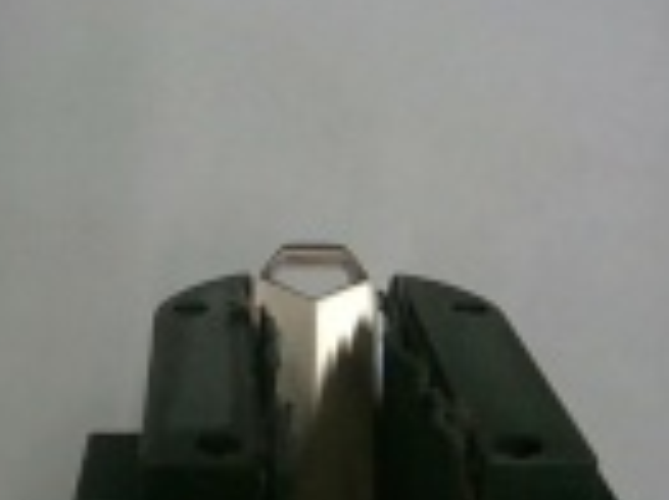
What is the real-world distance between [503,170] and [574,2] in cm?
2.9

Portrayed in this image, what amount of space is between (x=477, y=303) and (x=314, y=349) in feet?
0.051

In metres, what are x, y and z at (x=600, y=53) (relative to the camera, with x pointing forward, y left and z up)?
(0.171, -0.038, 0.029)

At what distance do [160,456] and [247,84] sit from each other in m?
0.100

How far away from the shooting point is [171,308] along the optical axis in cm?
9.9

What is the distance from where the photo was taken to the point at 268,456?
0.080 metres

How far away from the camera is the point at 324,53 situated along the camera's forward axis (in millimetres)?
169

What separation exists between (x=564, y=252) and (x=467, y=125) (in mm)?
23

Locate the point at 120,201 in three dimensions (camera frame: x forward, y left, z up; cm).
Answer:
(16.0, 3.2, 0.7)

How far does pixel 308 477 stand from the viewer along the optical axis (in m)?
0.091

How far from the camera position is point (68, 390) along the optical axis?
15.2 centimetres

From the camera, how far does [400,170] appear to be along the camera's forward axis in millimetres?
164

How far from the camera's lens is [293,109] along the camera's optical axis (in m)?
0.166

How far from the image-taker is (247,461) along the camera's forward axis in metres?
0.075

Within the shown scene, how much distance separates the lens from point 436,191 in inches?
6.44

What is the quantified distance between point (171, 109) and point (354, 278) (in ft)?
0.256

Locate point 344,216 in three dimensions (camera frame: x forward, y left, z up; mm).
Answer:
(162, -1, 5)
